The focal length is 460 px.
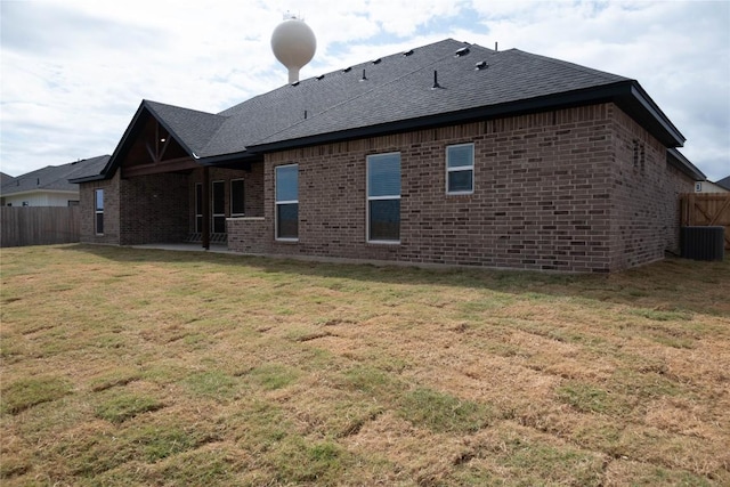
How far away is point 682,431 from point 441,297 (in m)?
3.71

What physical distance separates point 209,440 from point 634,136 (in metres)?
9.33

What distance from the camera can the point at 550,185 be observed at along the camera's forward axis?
795cm

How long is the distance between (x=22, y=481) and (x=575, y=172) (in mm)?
7939

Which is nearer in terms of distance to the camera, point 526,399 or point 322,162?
point 526,399

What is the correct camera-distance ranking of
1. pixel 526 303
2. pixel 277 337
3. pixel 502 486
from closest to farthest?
pixel 502 486, pixel 277 337, pixel 526 303

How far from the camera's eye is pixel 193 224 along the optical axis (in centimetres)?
2016

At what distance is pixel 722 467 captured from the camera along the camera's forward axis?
2340mm

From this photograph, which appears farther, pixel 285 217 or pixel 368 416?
pixel 285 217

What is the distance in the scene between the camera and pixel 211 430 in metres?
2.89

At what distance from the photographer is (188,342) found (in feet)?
15.4

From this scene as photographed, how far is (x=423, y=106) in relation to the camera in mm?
9672

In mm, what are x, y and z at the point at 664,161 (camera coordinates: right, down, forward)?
(7827, -2147, 11938)

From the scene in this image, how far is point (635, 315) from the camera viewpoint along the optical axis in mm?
5094

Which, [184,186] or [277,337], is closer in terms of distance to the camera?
[277,337]

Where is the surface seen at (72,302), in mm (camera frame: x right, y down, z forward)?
(-4417, 895, 6895)

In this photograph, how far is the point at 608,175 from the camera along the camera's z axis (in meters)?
7.43

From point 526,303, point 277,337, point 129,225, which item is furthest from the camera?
point 129,225

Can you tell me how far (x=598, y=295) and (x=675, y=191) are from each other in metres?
11.2

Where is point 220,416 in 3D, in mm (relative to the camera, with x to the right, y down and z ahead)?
(-962, 1156, 3045)

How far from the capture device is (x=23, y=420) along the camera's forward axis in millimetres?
3223

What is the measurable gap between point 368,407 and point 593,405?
4.86 feet

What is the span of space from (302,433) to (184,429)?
2.58 feet
